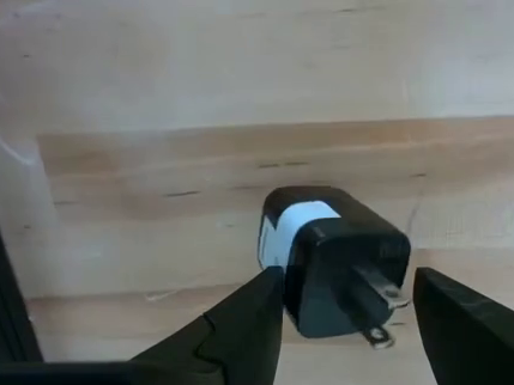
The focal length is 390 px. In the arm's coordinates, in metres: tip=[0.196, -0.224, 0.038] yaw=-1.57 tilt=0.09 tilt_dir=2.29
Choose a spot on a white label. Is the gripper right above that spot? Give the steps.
White label: at (304, 212)
Going straight down, the gripper lands at: (351, 282)
Offset right in the picture ≈ -0.014 m
Offset up in the picture ≈ 0.016 m
Picture right, in the arm's axes = (cos(yaw), sin(yaw)) = (cos(-1.57), sin(-1.57)) = (0.001, -1.000)
Picture up, in the arm's axes = (-sin(yaw), cos(yaw)) = (1.000, 0.001)
Move = offset right * picture right + offset up * picture up = -0.014 * (0.001, -1.000) + 0.016 * (1.000, 0.001) = (0.016, 0.014) m
Target = tip + move = (0.196, -0.224) + (0.016, 0.014) = (0.212, -0.210) m
Length of the move = sqrt(0.016^2 + 0.014^2) = 0.021 m
Lined up (within 0.02 m)? 0.021 >= 0.02, so no
